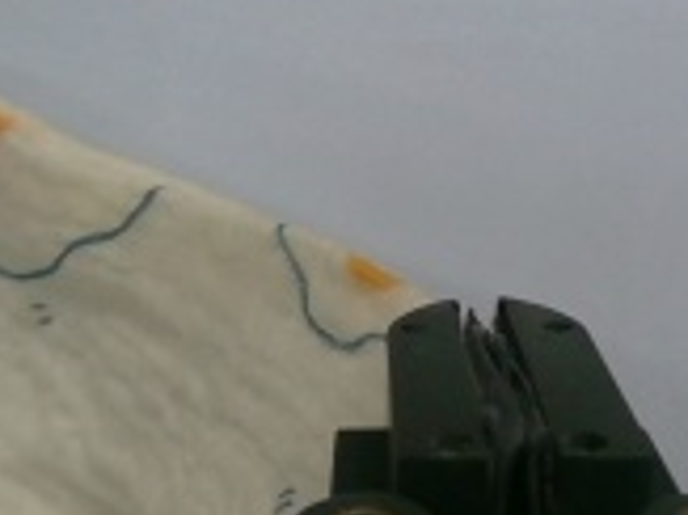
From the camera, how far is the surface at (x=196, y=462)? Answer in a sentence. The distance from the camera to the surface at (x=196, y=462) comes out to 16.6 centimeters.
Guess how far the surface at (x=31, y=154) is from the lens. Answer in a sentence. The surface at (x=31, y=154) is at a depth of 19.7 centimeters.
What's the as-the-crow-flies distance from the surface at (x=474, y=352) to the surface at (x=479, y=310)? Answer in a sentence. The distance from the surface at (x=474, y=352) to the surface at (x=479, y=310) is 9.2 centimeters.
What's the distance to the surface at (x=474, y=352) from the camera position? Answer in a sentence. The range from the camera to the surface at (x=474, y=352) is 10.5 centimeters.
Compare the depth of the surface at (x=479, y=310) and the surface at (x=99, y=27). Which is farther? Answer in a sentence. Between the surface at (x=479, y=310) and the surface at (x=99, y=27), the object deeper in the scene is the surface at (x=99, y=27).
